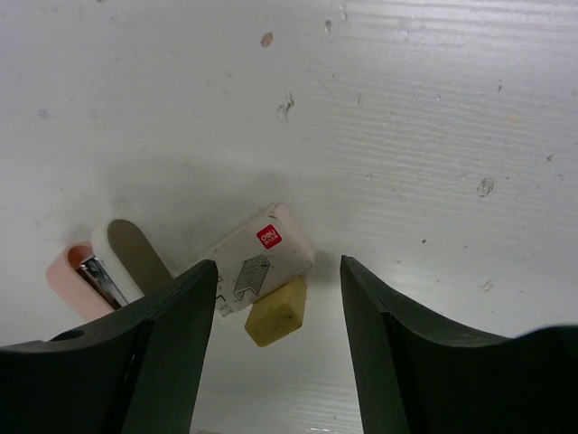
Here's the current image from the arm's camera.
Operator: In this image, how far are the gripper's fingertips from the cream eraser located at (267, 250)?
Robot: 1.0 centimeters
